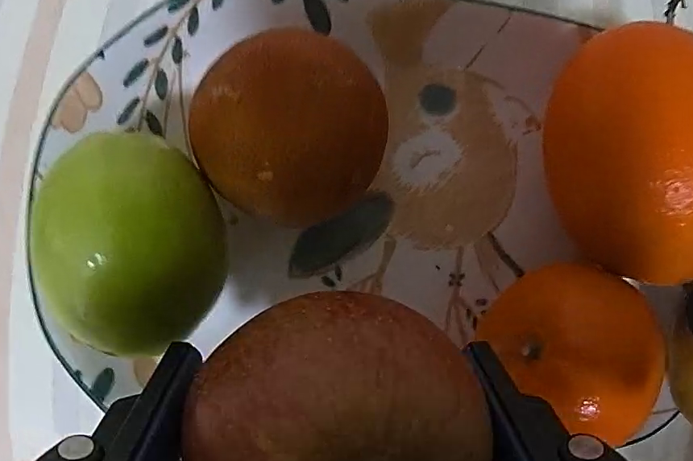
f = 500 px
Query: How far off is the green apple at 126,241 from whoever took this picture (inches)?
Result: 4.2 inches
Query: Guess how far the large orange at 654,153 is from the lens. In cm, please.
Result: 10.1 centimetres
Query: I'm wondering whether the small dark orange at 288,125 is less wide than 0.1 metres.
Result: Yes
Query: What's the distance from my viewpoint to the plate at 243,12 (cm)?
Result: 14.8 centimetres
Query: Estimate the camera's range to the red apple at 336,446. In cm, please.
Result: 7.3 centimetres
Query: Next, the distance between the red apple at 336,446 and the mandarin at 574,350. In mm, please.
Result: 68 millimetres
